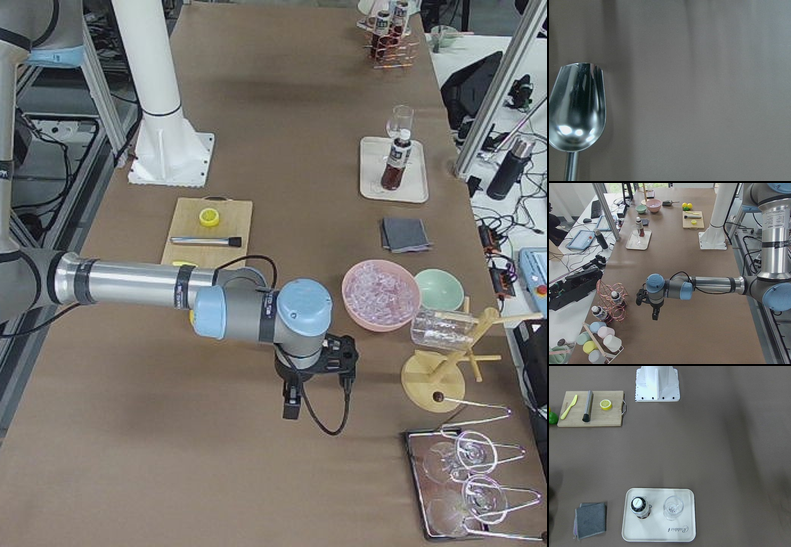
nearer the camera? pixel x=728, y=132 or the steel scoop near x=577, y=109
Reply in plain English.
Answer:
The steel scoop near x=577, y=109.
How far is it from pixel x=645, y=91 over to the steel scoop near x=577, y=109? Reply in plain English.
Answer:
Best guess: 11.4 centimeters.
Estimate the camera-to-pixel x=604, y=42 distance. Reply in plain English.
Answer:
About 31.2 centimeters from the camera.
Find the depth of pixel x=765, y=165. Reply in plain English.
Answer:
Somewhere near 33.1 centimeters.
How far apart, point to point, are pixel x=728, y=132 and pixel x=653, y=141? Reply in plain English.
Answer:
roughly 14.0 centimeters
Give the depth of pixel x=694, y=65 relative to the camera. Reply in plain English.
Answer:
Depth: 32.0 centimeters.
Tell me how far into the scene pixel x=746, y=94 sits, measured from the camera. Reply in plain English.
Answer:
Pixel x=746, y=94 sits about 32.6 centimeters away.
